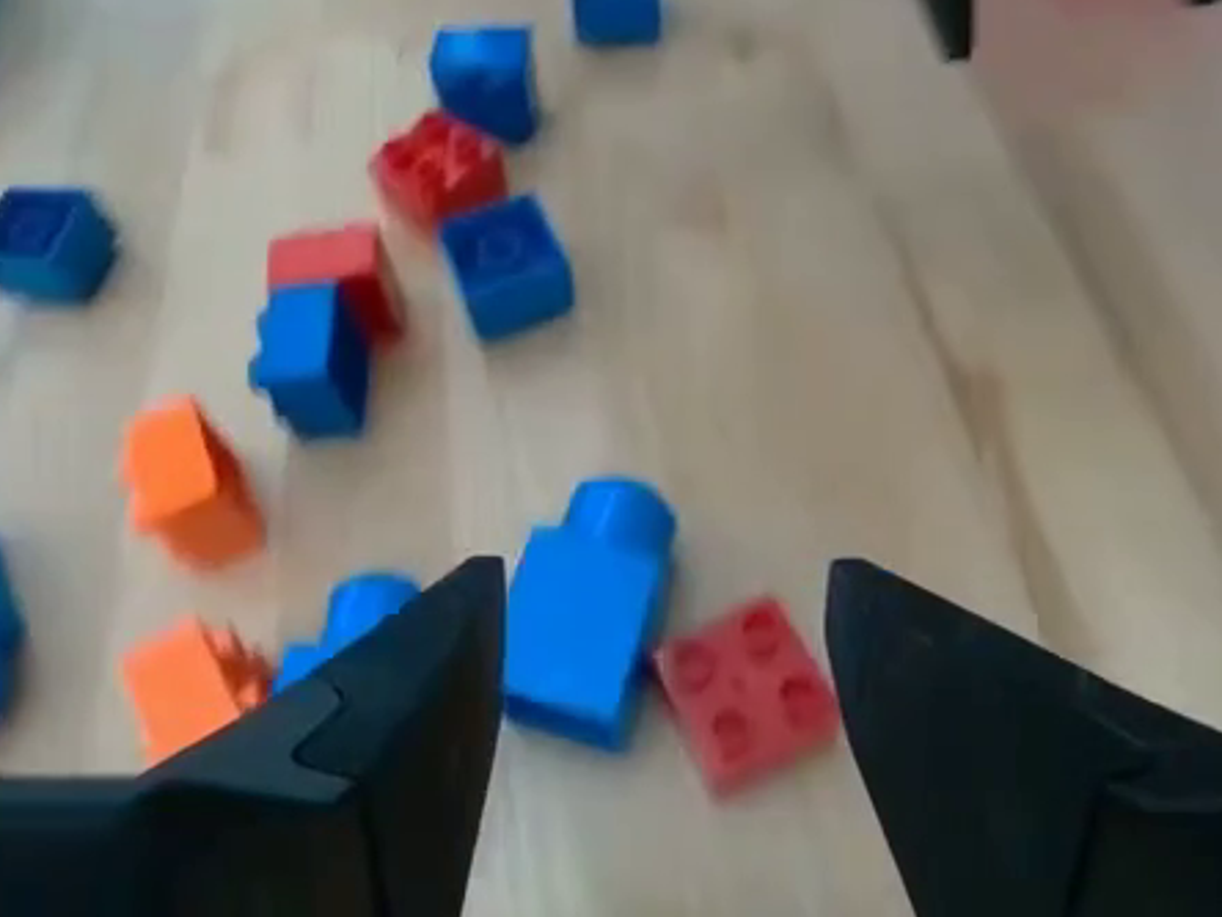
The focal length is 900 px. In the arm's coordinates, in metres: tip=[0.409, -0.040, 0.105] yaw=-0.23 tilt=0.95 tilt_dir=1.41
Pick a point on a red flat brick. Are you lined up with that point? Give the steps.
Red flat brick: at (744, 689)
Going straight down, the gripper lands at: (672, 815)
Gap right in the image ≈ 0.017 m
Gap up in the image ≈ 0.020 m
Image right, in the arm's axes = (cos(yaw), sin(yaw)) = (cos(-0.23), sin(-0.23)) = (0.974, -0.228)
Image up, in the arm's axes = (-sin(yaw), cos(yaw)) = (0.228, 0.974)
Move = gap right × image right + gap up × image up = 0.017 × (0.974, -0.228) + 0.020 × (0.228, 0.974) = (0.021, 0.016) m
Goal = tip + move = (0.409, -0.040) + (0.021, 0.016) = (0.430, -0.024) m
Length of the move = √(0.021² + 0.016²) = 0.026 m
Lined up (within 0.02 m)? 0.026 ≥ 0.02, so no
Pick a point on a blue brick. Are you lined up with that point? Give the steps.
Blue brick: at (590, 609)
Going straight down, the gripper lands at: (672, 815)
Gap right in the image ≈ -0.015 m
Gap up in the image ≈ 0.035 m
Image right, in the arm's axes = (cos(yaw), sin(yaw)) = (cos(-0.23), sin(-0.23)) = (0.974, -0.228)
Image up, in the arm's axes = (-sin(yaw), cos(yaw)) = (0.228, 0.974)
Move = gap right × image right + gap up × image up = -0.015 × (0.974, -0.228) + 0.035 × (0.228, 0.974) = (-0.007, 0.038) m
Goal = tip + move = (0.409, -0.040) + (-0.007, 0.038) = (0.402, -0.002) m
Length of the move = √((-0.007)² + 0.038²) = 0.039 m
Lined up (within 0.02 m)? 0.039 ≥ 0.02, so no
